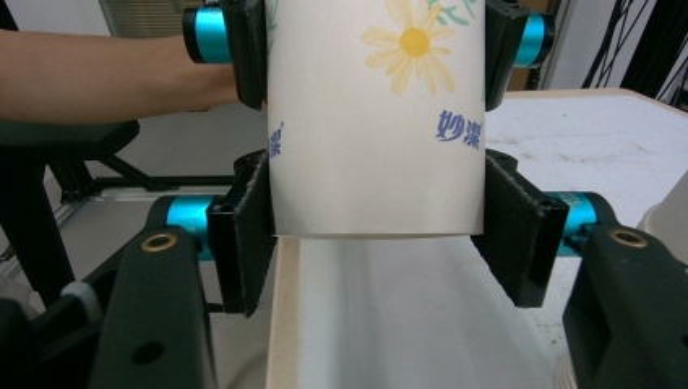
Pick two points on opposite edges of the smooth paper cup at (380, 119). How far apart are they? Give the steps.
Real size ≈ 5.5 cm
Edges: (268, 119), (484, 119)
Size in pixels = 484 − 268 = 216 px
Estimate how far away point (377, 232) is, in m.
0.08
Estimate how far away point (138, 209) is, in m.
1.33
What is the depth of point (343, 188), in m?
0.08
